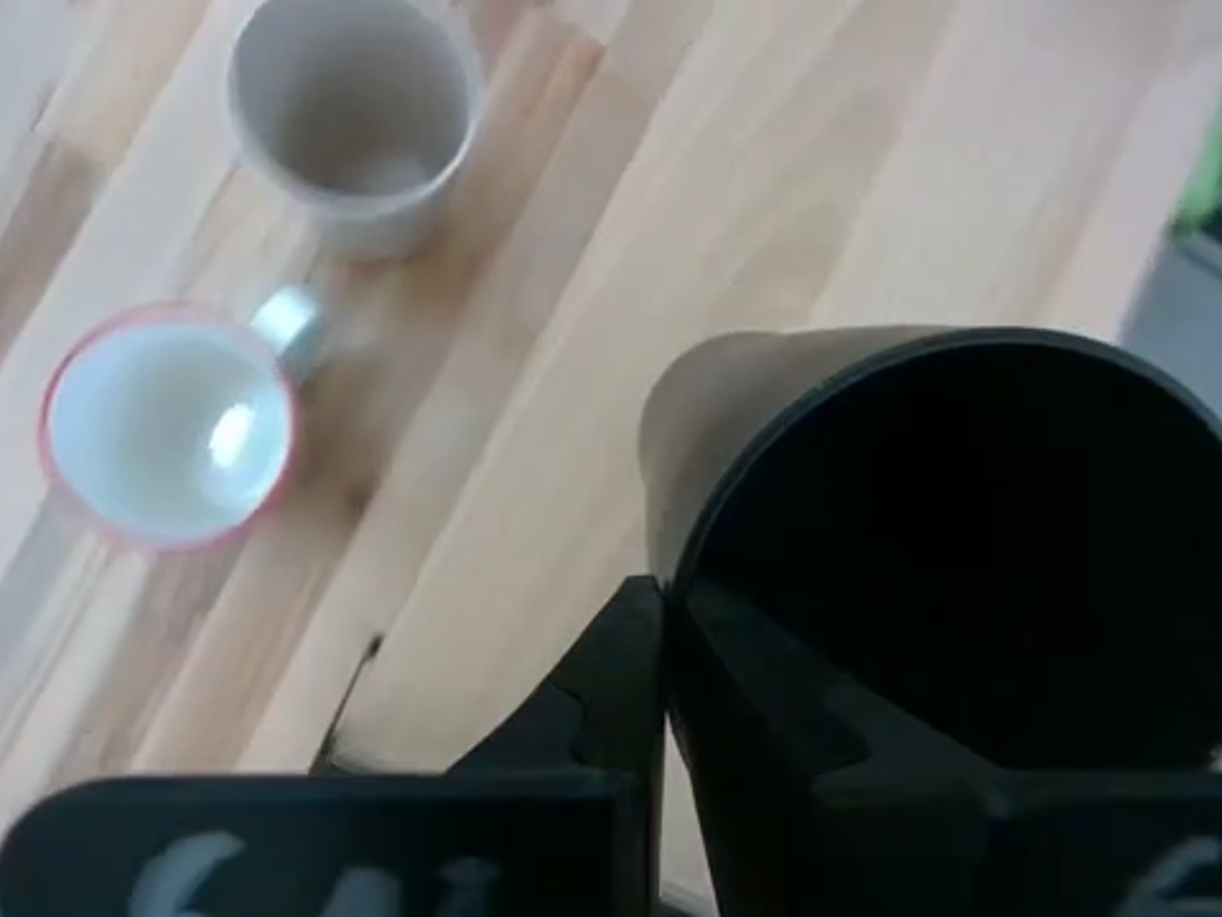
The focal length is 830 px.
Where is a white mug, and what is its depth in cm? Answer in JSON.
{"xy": [169, 406], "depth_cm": 29.1}
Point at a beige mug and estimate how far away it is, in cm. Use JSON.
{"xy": [357, 80], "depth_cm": 33.9}
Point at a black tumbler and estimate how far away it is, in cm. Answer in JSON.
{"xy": [963, 495], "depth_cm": 15.0}
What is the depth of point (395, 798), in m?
0.04
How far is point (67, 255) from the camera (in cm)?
37.7
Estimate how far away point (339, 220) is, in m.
0.30
